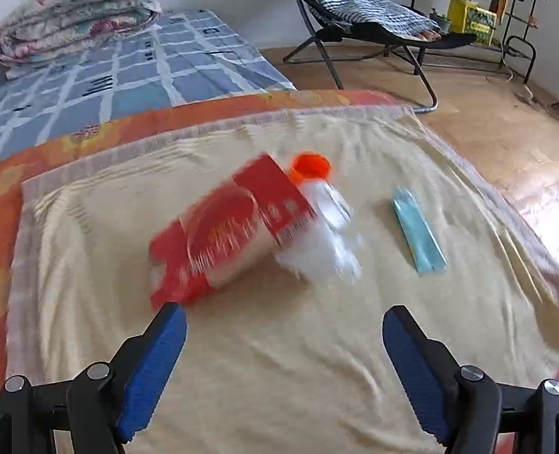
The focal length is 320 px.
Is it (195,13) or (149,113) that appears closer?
(149,113)

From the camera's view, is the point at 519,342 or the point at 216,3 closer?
the point at 519,342

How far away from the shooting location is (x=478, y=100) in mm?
1424

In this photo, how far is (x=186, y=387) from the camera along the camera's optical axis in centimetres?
20.8

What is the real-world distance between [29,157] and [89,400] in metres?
0.545

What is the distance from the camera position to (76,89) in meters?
0.645

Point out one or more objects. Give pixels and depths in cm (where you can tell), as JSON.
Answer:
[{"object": "blue checked sheet", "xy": [116, 82], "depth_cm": 65.3}, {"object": "herringbone parquet floor", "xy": [510, 143], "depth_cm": 113.8}, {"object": "folded floral quilt", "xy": [80, 15], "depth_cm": 80.9}, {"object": "clothes rack", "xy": [532, 12]}]

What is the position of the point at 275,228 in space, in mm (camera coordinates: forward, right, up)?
(238, -3, -1)

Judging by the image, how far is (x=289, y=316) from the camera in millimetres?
254

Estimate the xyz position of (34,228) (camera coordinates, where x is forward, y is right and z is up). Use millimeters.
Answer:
(295, -295, -2)

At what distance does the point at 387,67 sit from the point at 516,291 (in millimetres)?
1659

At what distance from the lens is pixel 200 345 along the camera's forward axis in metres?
0.232

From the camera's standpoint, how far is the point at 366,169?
1.277 ft

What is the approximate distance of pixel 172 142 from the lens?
0.397m

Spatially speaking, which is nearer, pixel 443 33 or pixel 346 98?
pixel 346 98

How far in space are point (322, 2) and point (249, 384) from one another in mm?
1338

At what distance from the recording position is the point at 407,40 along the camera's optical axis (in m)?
0.870

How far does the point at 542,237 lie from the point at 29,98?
1.653 m
